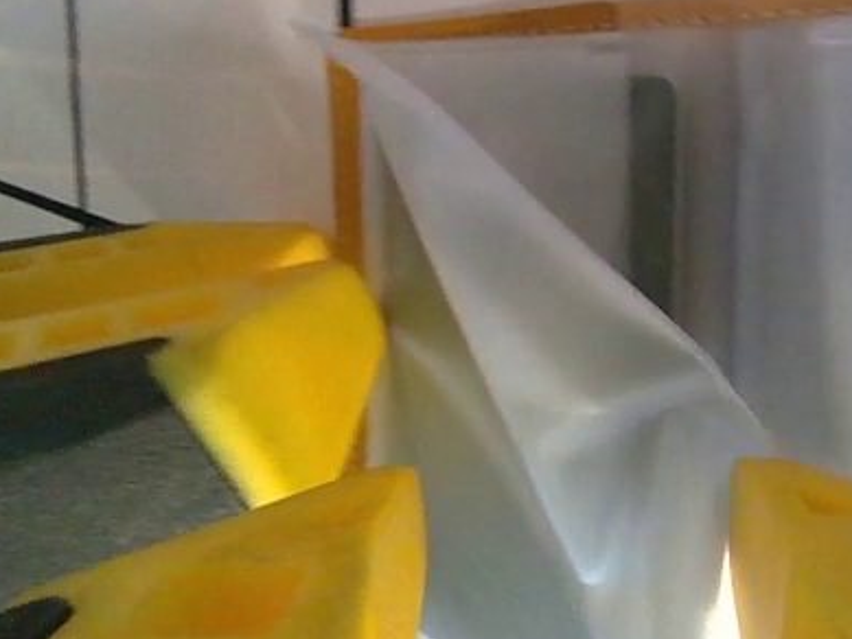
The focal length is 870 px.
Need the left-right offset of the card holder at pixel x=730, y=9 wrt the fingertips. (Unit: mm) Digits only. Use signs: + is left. -19
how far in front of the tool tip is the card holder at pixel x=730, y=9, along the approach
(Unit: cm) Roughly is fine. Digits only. 3
